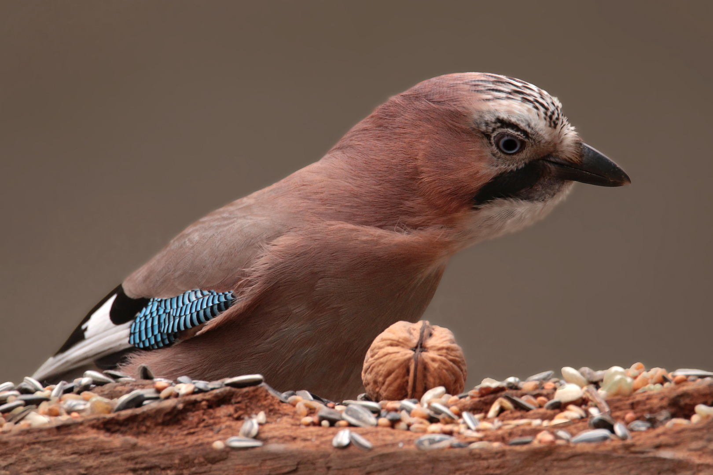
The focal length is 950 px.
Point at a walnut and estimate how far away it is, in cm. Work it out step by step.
Position in the image: (413, 362)
Endpoints: (362, 371), (462, 354)
Size in the image = √((462 - 362)² + (371 - 354)²) = 101 px
Actual size ≈ 3.1 cm
Distance from the camera = focal length · actual size / size in the image = 950 · 3.1 / 101 = 29.2 cm
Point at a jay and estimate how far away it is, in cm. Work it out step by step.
Position in the image: (342, 239)
Endpoints: (34, 376), (564, 119)
Size in the image = √((564 - 34)² + (376 - 119)²) = 589 px
Actual size ≈ 20.7 cm
Distance from the camera = focal length · actual size / size in the image = 950 · 20.7 / 589 = 33.4 cm
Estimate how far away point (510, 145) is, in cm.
32.8
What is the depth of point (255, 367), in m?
0.329
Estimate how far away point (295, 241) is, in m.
0.330
